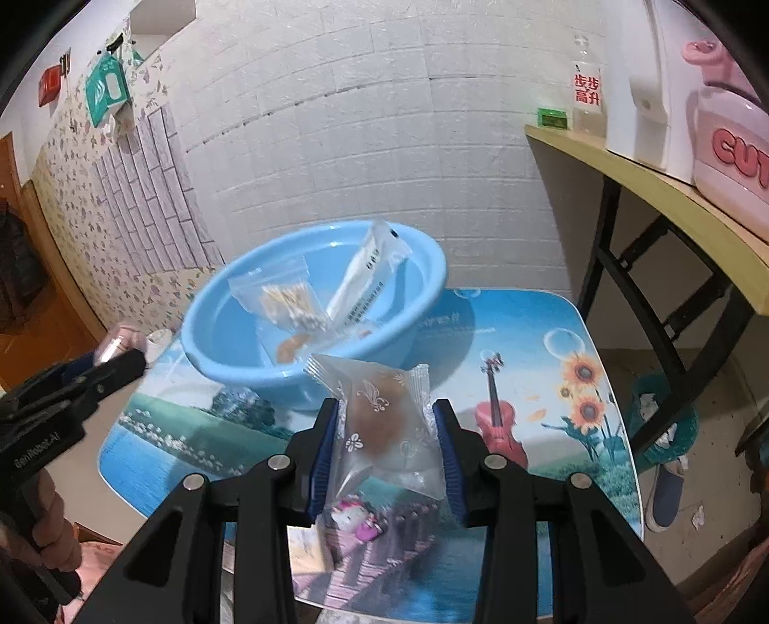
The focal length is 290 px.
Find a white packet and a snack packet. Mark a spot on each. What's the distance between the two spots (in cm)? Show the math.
White packet: at (383, 250), depth ~ 28.8 cm
Snack packet: at (385, 438), depth ~ 10.5 cm
Gap across the image ~ 12.0 cm
Depth gap = 28.8 - 10.5 = 18.3 cm
Distance = sqrt(gap across the image**2 + depth gap**2) = sqrt(12.0**2 + 18.3**2) = 21.9 cm
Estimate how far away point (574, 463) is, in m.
0.180
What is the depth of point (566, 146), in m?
0.288
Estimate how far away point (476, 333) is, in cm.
30.9
